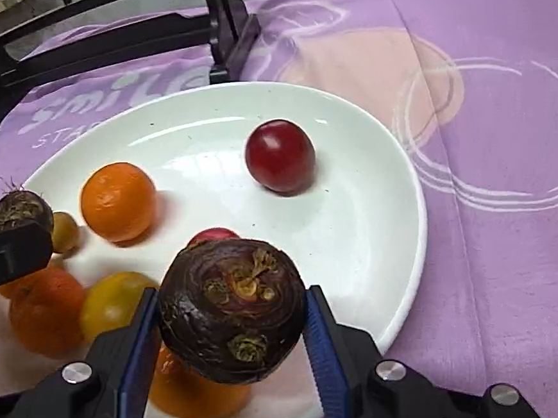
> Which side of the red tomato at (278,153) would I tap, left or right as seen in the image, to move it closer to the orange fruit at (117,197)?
right
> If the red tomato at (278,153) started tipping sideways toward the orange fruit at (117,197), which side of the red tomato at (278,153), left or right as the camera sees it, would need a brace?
left
